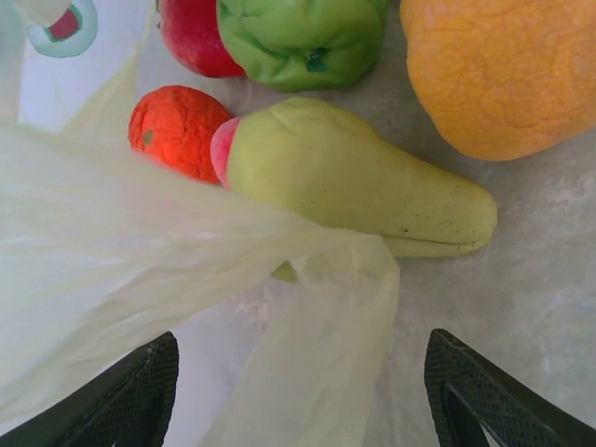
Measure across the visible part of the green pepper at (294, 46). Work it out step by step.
Physical span ≈ 6.3 cm
Edge pixels: (225, 46), (381, 46)
Span in pixels = 381 - 225 = 156 px
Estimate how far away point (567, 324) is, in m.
0.110
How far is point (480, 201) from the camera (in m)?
0.115
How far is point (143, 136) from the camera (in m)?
0.198
